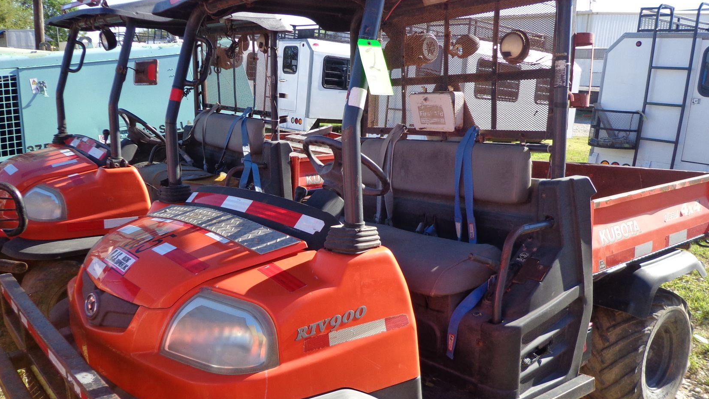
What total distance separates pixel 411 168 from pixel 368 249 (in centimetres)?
147

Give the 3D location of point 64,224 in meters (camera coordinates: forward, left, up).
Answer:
(4.20, 2.11, -0.18)

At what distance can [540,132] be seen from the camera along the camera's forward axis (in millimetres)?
2997

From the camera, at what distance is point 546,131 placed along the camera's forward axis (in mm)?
2962

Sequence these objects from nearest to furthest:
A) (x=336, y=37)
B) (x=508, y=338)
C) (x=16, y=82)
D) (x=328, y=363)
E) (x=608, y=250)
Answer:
(x=328, y=363)
(x=508, y=338)
(x=608, y=250)
(x=16, y=82)
(x=336, y=37)

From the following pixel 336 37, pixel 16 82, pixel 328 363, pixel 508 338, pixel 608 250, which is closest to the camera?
pixel 328 363

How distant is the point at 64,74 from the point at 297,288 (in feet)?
15.2

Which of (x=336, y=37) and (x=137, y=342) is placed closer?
(x=137, y=342)

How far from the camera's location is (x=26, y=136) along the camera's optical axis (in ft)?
27.0

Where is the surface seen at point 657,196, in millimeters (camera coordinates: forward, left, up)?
(3396, -1754, 15)

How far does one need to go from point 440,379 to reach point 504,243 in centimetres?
74

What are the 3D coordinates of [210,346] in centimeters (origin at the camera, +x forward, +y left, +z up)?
(187, 47, -48)

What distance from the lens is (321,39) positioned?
14.6 meters

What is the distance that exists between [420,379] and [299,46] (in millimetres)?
12923

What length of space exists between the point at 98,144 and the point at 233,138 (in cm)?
129

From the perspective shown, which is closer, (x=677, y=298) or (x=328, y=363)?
(x=328, y=363)

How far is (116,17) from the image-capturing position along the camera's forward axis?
4.81 m

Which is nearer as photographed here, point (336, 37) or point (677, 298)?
point (677, 298)

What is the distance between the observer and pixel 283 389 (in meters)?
1.86

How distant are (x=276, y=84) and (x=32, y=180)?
2.24 m

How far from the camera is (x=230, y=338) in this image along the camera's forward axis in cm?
186

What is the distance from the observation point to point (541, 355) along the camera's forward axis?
9.34ft

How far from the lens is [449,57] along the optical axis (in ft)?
11.5
